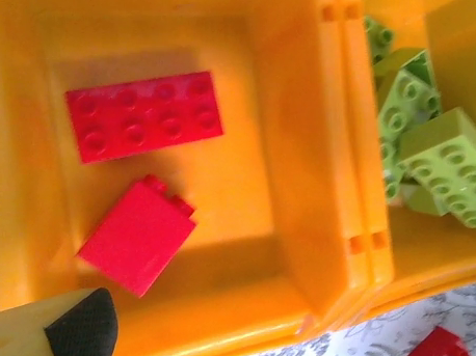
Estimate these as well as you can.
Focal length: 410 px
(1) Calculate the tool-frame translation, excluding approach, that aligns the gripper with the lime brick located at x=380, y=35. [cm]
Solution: The in-plane displacement from the gripper axis to the lime brick located at x=380, y=35 amounts to 5.1 centimeters to the right and 3.4 centimeters up.
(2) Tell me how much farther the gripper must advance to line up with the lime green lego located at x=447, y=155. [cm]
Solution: That'd be 9.2 centimeters.
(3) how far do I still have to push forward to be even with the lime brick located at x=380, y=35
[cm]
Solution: Roughly 17.0 centimeters.
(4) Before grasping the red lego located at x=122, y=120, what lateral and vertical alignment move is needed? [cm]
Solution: Move the gripper 7.4 centimeters to the left and 1.1 centimeters up.
